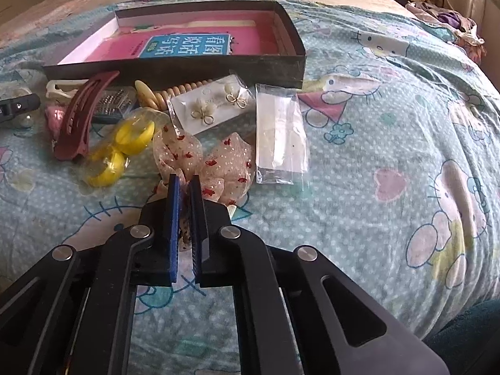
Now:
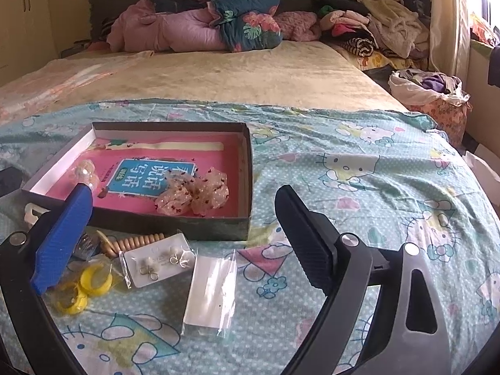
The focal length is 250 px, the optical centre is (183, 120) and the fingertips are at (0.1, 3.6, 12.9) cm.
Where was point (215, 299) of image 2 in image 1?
[288, 137]
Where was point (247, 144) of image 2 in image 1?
[281, 17]
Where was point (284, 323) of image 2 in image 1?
[360, 172]
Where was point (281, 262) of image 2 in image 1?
[342, 107]
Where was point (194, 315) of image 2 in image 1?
[267, 156]
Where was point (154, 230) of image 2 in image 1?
[201, 76]
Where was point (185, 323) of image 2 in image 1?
[259, 168]
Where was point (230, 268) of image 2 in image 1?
[294, 107]
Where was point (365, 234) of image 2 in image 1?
[413, 97]
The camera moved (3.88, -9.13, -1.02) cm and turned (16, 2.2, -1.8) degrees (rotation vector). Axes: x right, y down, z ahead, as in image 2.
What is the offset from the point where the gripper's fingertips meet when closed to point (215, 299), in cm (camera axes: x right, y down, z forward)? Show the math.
Same point in image 1: (288, 137)
Lens distortion: too large to triangulate
Depth ~ 16.8 cm
Right of the camera ~ 2.7 cm
Down from the camera ~ 15.0 cm
From the fingertips = (right, down, depth) - fingertips = (2.7, 15.0, 16.8) - (0.1, 3.6, 12.9) = (2.6, 11.4, 3.9) cm
Between the fingers? no
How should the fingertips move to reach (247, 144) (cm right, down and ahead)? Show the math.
Same point in image 1: (281, 17)
Lens distortion: too large to triangulate
Depth ~ 37.9 cm
Right of the camera ~ 9.9 cm
Down from the camera ~ 3.7 cm
From the fingertips = (right, down, depth) - fingertips = (9.9, 3.7, 37.9) - (0.1, 3.6, 12.9) = (9.8, 0.1, 25.0) cm
Between the fingers? no
